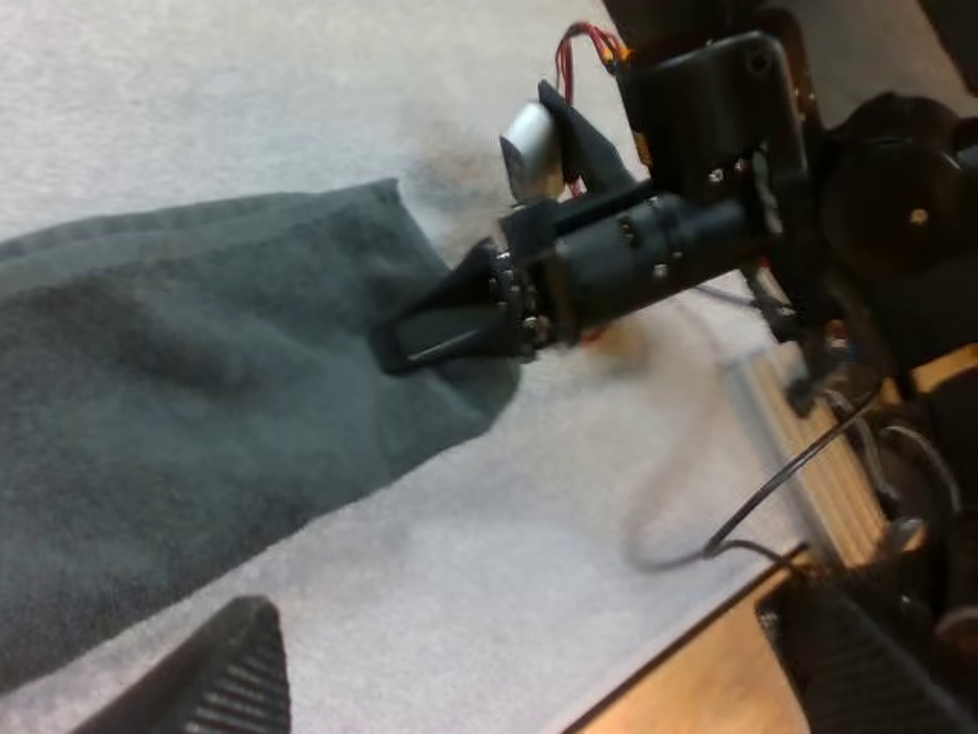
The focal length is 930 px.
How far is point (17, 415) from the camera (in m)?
0.330
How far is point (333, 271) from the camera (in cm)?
44.9
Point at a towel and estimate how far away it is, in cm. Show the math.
Position in the image: (185, 415)
Edges: (89, 221), (268, 545)
Size in pixels = √((268 − 89)² + (545 − 221)²) = 370 px
True size ≈ 14.9 cm
Depth = focal length × true size / size in pixels = 930 × 14.9 / 370 = 37.5 cm
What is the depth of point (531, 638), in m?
0.442
